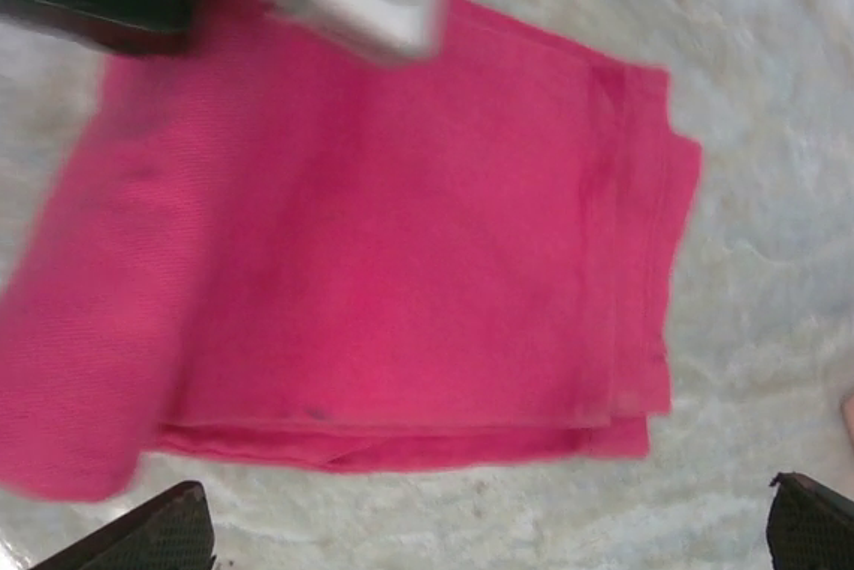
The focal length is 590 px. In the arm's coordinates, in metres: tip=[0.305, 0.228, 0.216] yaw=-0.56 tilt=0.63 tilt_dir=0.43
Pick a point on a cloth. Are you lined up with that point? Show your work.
Cloth: at (307, 256)
Where the gripper would land if lowered straight down: (331, 397)
Error right in the image: about -0.012 m
Error up in the image: about 0.064 m
Image right, in the arm's axes = (cos(yaw), sin(yaw)) = (cos(-0.56), sin(-0.56)) = (0.847, -0.531)
Image up, in the arm's axes = (-sin(yaw), cos(yaw)) = (0.531, 0.847)
Move = error right * image right + error up * image up = -0.012 * (0.847, -0.531) + 0.064 * (0.531, 0.847) = (0.024, 0.061) m
New position = tip + move = (0.305, 0.228) + (0.024, 0.061) = (0.329, 0.289) m
Distance to move = sqrt(0.024^2 + 0.061^2) = 0.066 m
Lined up (within 0.02 m)? 0.066 >= 0.02, so no
